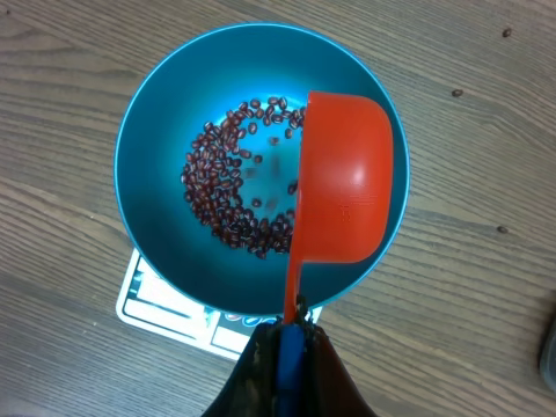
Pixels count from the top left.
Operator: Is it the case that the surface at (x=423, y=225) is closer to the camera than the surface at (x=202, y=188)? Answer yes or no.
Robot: No
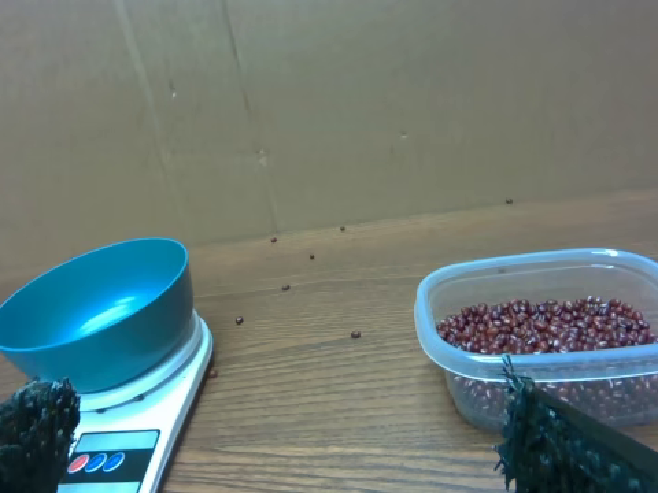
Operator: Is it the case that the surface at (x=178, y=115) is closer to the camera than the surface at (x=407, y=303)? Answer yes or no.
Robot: No
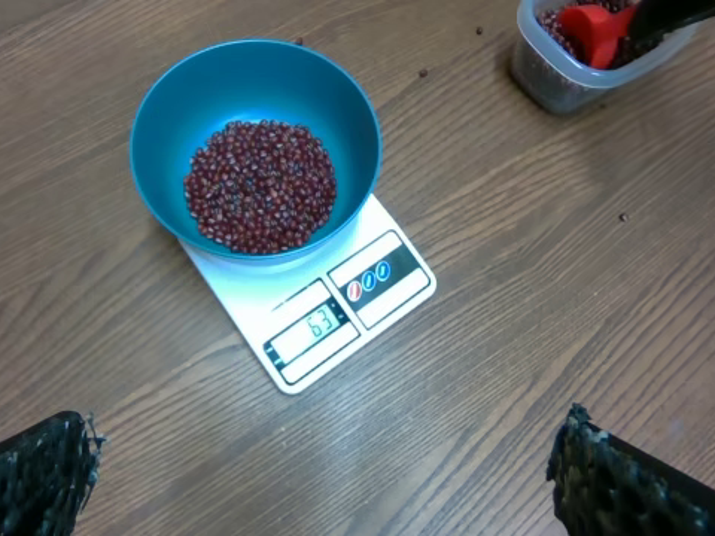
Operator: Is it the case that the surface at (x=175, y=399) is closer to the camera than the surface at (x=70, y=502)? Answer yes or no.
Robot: No
